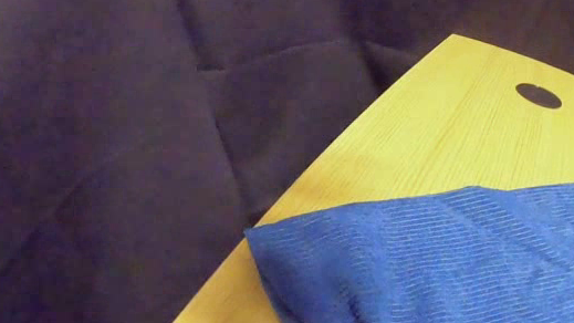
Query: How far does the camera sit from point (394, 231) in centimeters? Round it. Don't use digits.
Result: seventeen centimetres
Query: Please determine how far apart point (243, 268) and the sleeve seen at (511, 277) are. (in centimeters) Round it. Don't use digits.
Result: fourteen centimetres
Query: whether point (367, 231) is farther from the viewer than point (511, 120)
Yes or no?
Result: no
